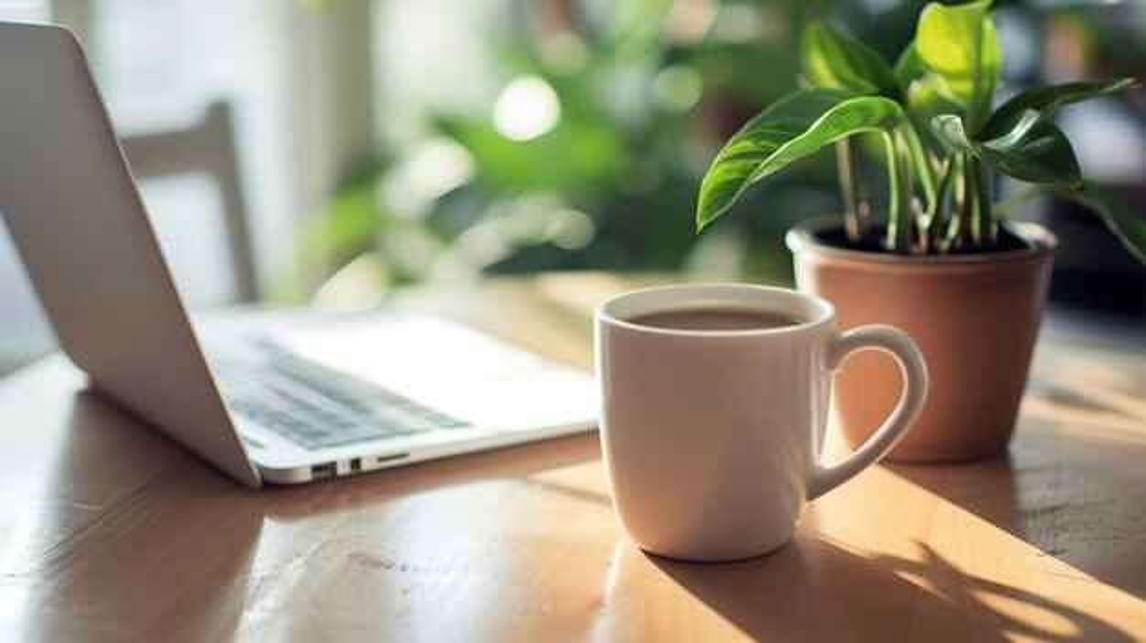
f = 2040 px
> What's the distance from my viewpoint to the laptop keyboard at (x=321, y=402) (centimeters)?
Approximately 96.9 cm
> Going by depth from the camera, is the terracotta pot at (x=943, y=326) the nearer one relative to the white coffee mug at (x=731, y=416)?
No
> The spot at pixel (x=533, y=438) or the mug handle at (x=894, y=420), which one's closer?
The mug handle at (x=894, y=420)
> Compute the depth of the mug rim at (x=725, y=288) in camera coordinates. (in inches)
Approximately 32.3 in
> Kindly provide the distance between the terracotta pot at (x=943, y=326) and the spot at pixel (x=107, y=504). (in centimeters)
Approximately 36.2 cm
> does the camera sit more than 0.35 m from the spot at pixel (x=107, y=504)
Yes
